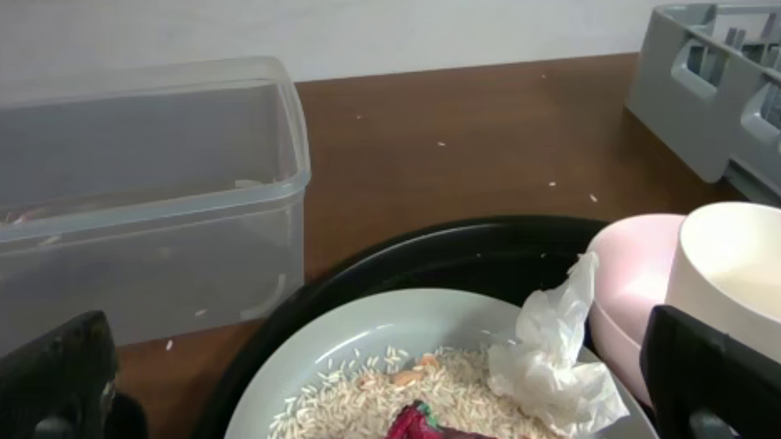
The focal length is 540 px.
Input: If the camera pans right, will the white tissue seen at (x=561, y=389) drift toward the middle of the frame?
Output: Yes
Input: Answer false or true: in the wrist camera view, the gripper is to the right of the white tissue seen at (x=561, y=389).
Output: False
